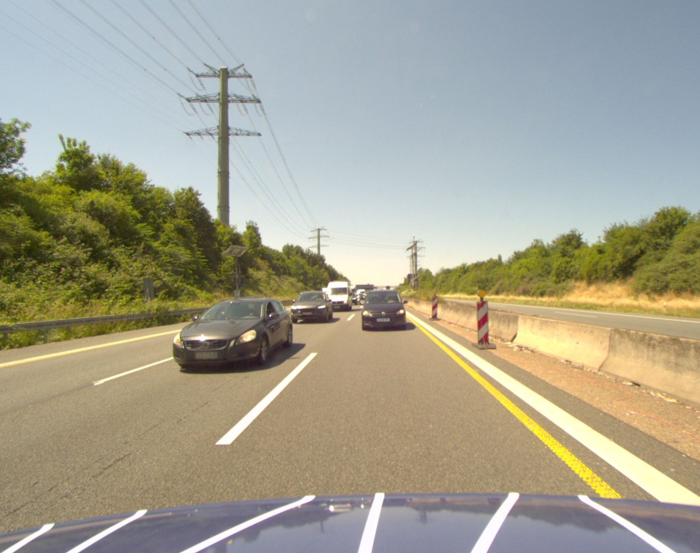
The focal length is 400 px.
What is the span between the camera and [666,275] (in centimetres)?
3393

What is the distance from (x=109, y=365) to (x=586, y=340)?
10926mm

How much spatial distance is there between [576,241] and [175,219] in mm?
54229

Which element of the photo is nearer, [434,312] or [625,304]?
[434,312]

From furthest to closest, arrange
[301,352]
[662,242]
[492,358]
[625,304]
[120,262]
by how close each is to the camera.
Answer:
[662,242], [625,304], [120,262], [301,352], [492,358]

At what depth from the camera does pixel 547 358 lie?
839cm

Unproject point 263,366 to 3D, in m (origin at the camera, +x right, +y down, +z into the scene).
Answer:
(-1.78, 1.95, 8.53)

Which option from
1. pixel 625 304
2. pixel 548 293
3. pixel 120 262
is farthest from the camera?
pixel 548 293

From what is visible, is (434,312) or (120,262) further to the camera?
(120,262)

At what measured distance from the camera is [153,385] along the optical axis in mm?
7782

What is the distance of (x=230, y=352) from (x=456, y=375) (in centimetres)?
439

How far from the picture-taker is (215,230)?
4777 centimetres

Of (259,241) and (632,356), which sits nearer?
(632,356)

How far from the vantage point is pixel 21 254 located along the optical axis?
2120 centimetres

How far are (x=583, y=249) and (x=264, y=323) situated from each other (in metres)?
56.4

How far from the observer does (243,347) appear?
8.24 m

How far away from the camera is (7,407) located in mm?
6552

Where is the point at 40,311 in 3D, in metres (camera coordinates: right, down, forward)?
(-12.96, 1.55, 17.88)

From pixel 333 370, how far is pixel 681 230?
143ft

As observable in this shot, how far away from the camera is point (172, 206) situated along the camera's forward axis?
46122 millimetres

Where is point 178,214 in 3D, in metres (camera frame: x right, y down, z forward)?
(-18.61, -6.65, 46.02)

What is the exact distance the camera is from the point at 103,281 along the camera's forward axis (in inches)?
931

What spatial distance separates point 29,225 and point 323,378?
878 inches
